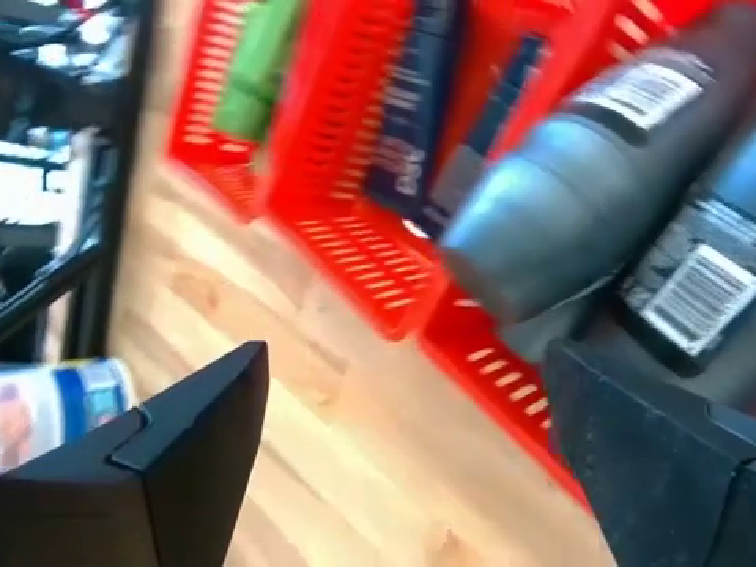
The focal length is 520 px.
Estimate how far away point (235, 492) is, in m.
0.086
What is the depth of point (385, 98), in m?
0.251
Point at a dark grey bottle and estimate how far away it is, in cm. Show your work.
Pixel: (572, 203)
Opposite edges: (568, 101), (672, 213)
Apparent size = √((672 - 568)² + (213 - 101)²) = 153 px
True size ≈ 4.0 cm
Distance from the camera = focal length · true size / apparent size = 520 · 4.0 / 153 = 13.6 cm
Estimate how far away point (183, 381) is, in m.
0.084
